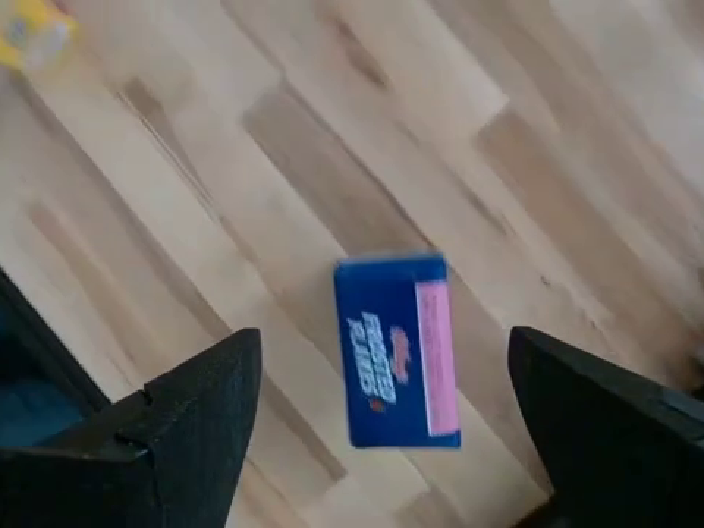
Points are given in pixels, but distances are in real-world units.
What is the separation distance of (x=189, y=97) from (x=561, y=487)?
0.29 metres

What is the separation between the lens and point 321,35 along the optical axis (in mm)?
288

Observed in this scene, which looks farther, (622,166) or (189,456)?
(622,166)

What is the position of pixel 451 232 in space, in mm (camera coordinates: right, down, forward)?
(60, -19, 290)

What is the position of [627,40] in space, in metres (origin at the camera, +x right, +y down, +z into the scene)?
(0.160, -0.130, 0.275)

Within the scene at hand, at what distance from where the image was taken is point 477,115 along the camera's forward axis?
11.19 inches

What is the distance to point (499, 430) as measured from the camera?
295 millimetres

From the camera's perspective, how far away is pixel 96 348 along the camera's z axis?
31.1cm

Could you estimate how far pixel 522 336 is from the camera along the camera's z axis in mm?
100

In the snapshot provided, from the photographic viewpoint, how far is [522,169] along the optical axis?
0.933 ft

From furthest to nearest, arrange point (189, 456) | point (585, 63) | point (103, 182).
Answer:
point (103, 182) → point (585, 63) → point (189, 456)

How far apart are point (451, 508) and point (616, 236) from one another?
197 mm

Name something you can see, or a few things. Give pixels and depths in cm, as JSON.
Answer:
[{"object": "blue box", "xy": [401, 352], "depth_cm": 17.0}]

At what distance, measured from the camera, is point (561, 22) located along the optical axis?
0.910ft

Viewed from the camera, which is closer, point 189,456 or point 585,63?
point 189,456

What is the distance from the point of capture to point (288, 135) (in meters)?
0.29

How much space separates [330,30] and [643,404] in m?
0.28

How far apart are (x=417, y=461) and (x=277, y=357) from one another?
110 millimetres
